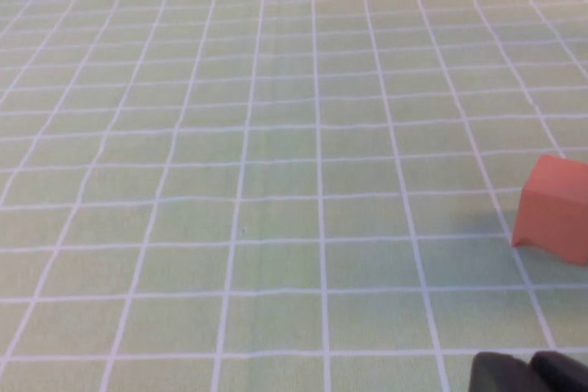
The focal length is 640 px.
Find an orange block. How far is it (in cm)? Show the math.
Position in the image: (564, 208)
Edge pixels: (548, 250), (575, 161)
Size in the image = √((575 − 548)² + (250 − 161)²) = 93 px
Physical size ≈ 4.7 cm
Depth = focal length × physical size / size in the image = 640 × 4.7 / 93 = 32.3 cm
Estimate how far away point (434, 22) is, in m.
0.569
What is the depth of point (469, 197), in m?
0.372
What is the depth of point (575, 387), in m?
0.095
